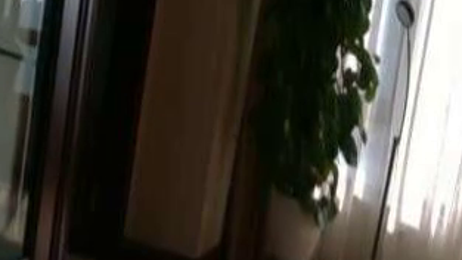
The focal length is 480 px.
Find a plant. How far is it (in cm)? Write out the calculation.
Pixel: (316, 62)
Edges: (260, 57), (377, 61)
Size in the image = √((377 − 260)² + (61 − 57)²) = 117 px
True size ≈ 64.3 cm
Depth = focal length × true size / size in the image = 480 × 64.3 / 117 = 263.8 cm
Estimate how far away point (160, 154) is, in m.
2.512
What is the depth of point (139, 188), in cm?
253.3
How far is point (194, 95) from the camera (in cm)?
247.6
